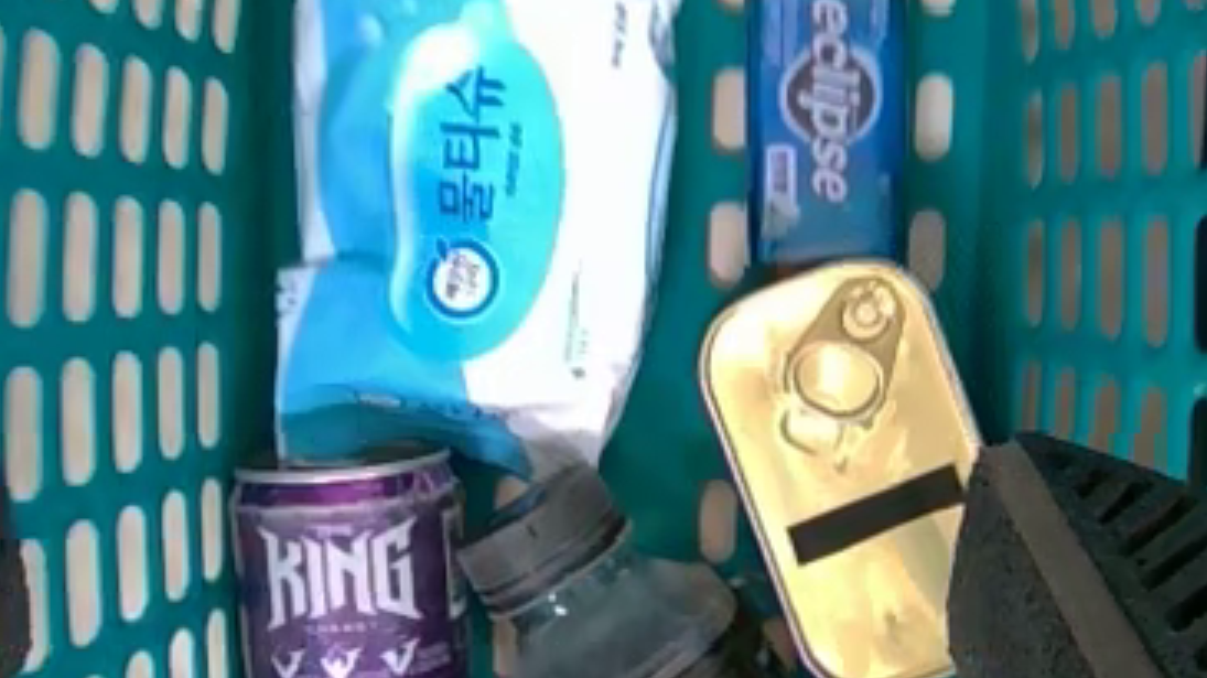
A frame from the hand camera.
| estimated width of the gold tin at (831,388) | 5.6 centimeters |
